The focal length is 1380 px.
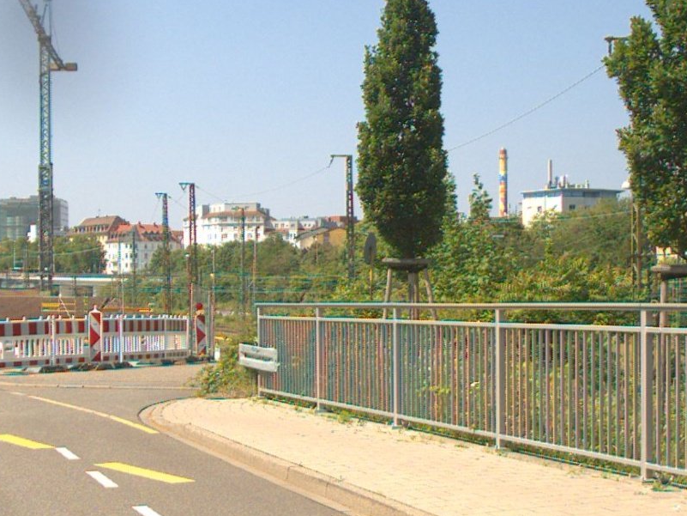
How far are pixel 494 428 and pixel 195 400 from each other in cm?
736

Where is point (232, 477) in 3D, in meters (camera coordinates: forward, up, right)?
(12.10, -1.84, -0.97)

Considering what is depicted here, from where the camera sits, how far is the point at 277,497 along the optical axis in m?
10.9

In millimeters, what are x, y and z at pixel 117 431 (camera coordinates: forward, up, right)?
(15991, -1917, -2627)

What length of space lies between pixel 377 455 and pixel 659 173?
12.8 feet

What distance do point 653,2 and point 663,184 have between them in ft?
5.58

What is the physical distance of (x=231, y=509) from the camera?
401 inches

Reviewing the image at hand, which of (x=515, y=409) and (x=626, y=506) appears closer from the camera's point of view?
(x=626, y=506)

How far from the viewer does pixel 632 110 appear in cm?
1374

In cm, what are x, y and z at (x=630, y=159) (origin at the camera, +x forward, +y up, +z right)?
(1362, 91, 279)

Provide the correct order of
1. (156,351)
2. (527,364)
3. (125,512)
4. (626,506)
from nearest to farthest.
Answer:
(626,506) < (125,512) < (527,364) < (156,351)

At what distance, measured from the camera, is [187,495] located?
1093cm

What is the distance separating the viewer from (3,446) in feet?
46.8

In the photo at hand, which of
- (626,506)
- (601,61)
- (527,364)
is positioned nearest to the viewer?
(626,506)

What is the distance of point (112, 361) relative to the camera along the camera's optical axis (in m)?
30.2

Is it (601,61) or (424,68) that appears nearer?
(601,61)

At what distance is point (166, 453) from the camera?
13.8 metres

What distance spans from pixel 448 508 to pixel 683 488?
1912 millimetres

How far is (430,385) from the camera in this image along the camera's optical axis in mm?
14370

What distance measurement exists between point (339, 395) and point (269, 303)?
16.6 ft

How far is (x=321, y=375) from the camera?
57.5ft

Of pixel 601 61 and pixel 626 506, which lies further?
pixel 601 61

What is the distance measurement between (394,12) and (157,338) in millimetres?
13810
